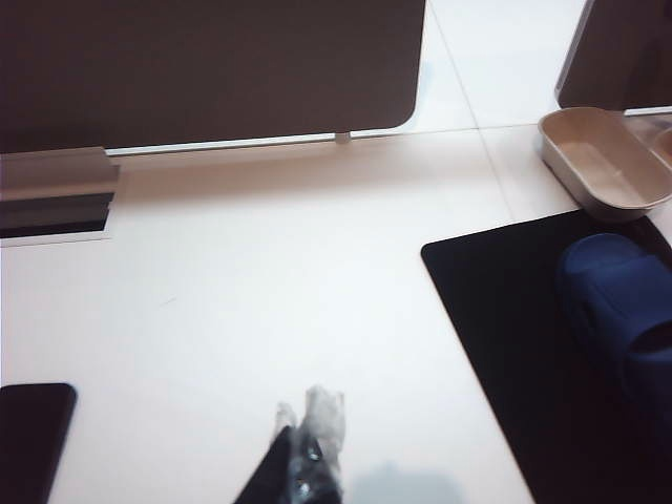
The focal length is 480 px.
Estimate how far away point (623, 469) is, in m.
0.424
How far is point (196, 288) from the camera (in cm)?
55.7
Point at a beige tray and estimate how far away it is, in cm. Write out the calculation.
Pixel: (603, 156)
Edge pixels: (568, 192), (633, 133)
Span in the image = sqrt((633 - 568)^2 + (192 - 133)^2) = 88 px
Actual span: about 11.5 cm
Depth = focal length * actual span / span in the image = 480 * 11.5 / 88 = 62.7 cm
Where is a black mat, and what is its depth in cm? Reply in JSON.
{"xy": [504, 315], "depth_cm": 52.1}
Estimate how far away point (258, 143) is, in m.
0.713
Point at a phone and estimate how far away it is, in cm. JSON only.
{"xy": [33, 435], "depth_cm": 44.8}
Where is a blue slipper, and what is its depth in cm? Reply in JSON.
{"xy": [620, 305], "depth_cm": 46.0}
